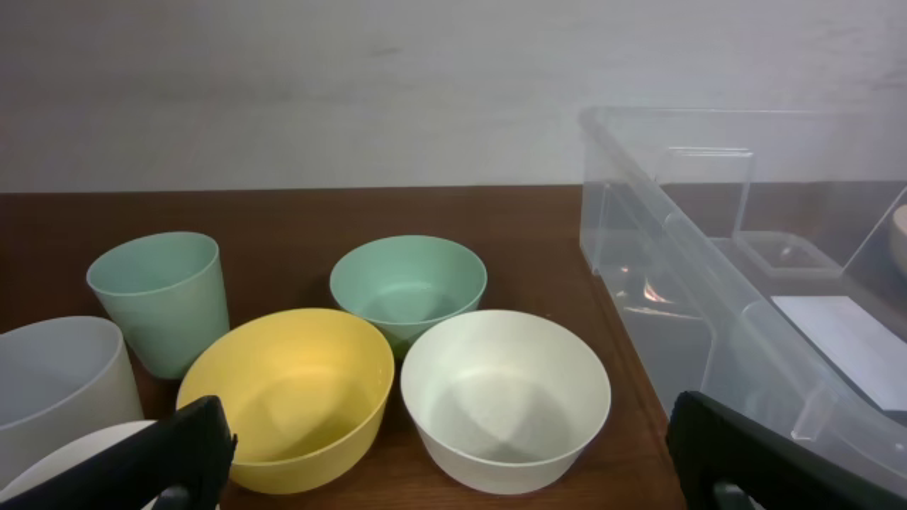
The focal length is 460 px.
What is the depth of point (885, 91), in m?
0.592
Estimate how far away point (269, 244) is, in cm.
49.1
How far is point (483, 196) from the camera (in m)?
0.601
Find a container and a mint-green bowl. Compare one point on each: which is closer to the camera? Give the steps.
Container: pixel (505, 387), depth ≈ 31.7 cm
Mint-green bowl: pixel (411, 278), depth ≈ 41.6 cm
Comparison: 31.7 < 41.6
Closer: container
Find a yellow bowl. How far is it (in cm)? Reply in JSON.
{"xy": [298, 369], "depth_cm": 32.2}
